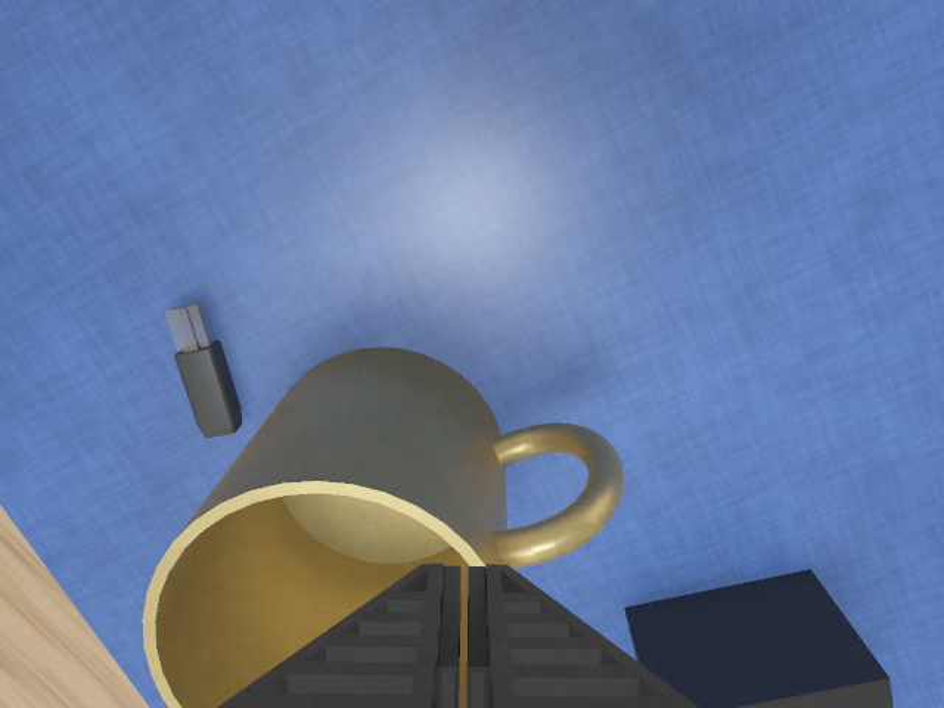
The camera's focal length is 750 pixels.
Question: Lateral offset, tool tip to the plug at x=204, y=370? (Unit: millimeters) Tell me briefly.
Answer: 91 mm to the left.

Question: Please say if the mug at x=348, y=546 is on the left or right of the tool. Answer in a sentence.
Answer: Pretty sure it's left.

Question: Which side would I find the point at x=151, y=614 on relative to my fingers, left or right? Tell me briefly.
Answer: From what I can see, left.

Question: In this picture, the point at x=2, y=220 is left of the gripper or right? Tell me briefly.
Answer: Looks like left.

